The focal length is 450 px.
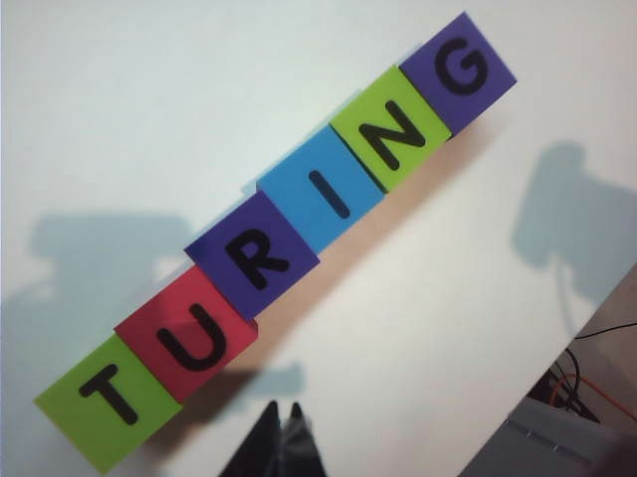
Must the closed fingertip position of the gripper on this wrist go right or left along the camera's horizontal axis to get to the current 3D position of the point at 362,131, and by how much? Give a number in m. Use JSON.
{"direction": "right", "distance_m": 0.029}

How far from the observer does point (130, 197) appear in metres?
0.28

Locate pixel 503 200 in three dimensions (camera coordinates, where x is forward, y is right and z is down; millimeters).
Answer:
(312, 121, -27)

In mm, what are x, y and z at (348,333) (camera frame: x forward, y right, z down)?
(294, 14, 61)

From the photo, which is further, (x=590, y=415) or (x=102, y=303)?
(x=590, y=415)

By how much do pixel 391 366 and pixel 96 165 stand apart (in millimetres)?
223

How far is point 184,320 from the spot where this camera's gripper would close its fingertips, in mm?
149

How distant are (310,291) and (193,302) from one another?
8.3 cm

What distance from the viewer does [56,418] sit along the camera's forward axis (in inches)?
8.65

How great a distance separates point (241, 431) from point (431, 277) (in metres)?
0.16

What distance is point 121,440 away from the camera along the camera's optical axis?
0.22m

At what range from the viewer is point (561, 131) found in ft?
1.05

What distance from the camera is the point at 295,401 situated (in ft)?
0.94

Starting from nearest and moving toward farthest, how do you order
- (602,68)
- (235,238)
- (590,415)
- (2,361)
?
(235,238), (2,361), (602,68), (590,415)

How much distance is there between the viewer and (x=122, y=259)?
27.4cm

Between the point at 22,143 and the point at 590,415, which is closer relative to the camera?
the point at 22,143

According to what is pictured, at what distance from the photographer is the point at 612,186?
0.32 meters

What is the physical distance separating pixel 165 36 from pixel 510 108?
0.755ft

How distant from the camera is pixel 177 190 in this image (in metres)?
0.28

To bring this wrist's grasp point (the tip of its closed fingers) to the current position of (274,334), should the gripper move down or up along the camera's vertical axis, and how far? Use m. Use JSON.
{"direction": "down", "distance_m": 0.022}

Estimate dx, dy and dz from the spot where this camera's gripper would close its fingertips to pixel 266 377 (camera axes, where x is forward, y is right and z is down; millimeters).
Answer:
(191, -29, 49)

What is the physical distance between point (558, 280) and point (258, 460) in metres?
0.29

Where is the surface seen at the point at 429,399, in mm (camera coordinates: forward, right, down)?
(301, 68, 107)

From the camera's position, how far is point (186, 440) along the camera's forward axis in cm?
27.8

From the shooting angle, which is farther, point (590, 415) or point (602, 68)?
point (590, 415)

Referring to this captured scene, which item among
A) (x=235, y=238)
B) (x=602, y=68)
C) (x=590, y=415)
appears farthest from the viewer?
(x=590, y=415)

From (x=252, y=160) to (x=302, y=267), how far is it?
3.43 inches
